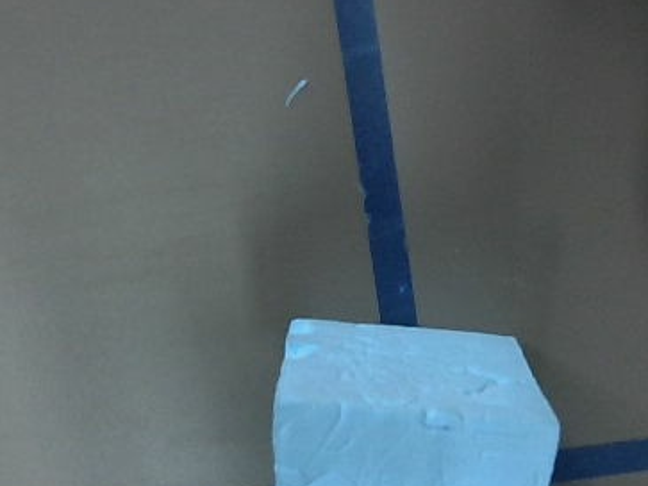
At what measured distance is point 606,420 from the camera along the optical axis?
0.220 metres

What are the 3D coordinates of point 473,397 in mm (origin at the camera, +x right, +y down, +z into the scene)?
(31, 32, 172)

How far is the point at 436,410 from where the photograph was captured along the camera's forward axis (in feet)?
0.538

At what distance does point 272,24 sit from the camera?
202 millimetres

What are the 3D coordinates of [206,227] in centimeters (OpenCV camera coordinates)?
(-3.0, -0.4, 21.4)

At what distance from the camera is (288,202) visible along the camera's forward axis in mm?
211

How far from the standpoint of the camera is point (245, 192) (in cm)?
21.1

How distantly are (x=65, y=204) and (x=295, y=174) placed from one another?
0.060 metres

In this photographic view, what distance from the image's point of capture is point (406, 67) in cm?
20.3

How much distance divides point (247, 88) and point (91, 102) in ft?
0.128

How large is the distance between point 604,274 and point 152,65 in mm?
126

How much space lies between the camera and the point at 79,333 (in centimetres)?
22.1

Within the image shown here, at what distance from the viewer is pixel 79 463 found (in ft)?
0.753

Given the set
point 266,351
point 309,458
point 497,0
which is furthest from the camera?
point 266,351

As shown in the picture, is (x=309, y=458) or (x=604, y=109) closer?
(x=309, y=458)

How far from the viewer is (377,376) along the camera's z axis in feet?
0.587

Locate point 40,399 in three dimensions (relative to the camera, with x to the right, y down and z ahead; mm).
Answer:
(-77, 42, 226)

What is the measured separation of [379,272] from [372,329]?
0.051 ft

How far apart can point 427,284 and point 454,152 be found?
35 mm

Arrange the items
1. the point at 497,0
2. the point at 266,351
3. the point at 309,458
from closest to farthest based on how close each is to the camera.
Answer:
the point at 309,458 < the point at 497,0 < the point at 266,351

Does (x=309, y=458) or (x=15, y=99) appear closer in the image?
(x=309, y=458)

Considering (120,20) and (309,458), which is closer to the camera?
(309,458)

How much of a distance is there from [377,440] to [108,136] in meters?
0.103
